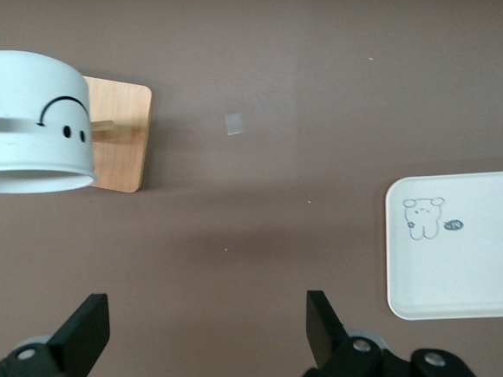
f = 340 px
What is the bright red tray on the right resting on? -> The tray is white, and it's on a brown surface.
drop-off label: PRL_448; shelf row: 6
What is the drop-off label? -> PRL_448
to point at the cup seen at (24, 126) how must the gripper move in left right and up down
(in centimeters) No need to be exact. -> left 12 cm / up 9 cm
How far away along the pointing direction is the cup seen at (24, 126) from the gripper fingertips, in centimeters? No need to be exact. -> about 6 cm
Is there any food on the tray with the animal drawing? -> No, the tray is empty.
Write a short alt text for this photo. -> A white cup with a simple face, a piece of light wood and a white tray on a brown surface, with black gripper fingers at the bottom edge.
